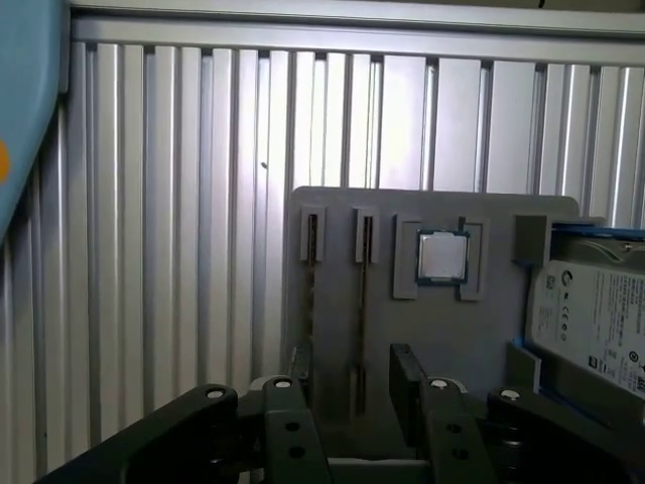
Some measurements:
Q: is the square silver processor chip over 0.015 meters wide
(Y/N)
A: Y
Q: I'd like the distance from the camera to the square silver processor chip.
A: 0.271 meters or so.
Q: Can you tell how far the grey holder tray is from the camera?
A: Somewhere near 0.282 meters.
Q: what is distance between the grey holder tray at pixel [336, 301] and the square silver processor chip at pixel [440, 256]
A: The distance is about 0.079 meters.
